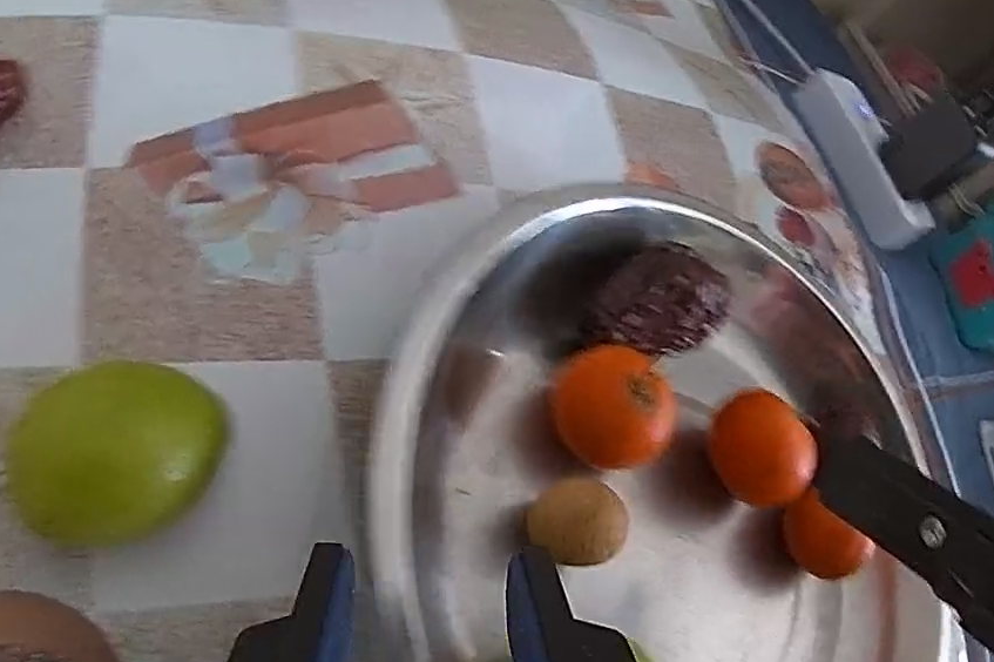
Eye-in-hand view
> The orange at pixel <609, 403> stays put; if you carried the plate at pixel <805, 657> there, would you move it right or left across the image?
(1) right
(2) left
(2)
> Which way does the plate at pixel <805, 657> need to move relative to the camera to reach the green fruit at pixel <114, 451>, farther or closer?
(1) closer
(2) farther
(1)
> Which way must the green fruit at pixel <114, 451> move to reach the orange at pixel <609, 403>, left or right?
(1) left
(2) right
(2)
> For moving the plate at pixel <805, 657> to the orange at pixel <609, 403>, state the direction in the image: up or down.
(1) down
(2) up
(2)
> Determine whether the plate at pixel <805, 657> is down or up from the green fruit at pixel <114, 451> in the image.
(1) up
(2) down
(2)
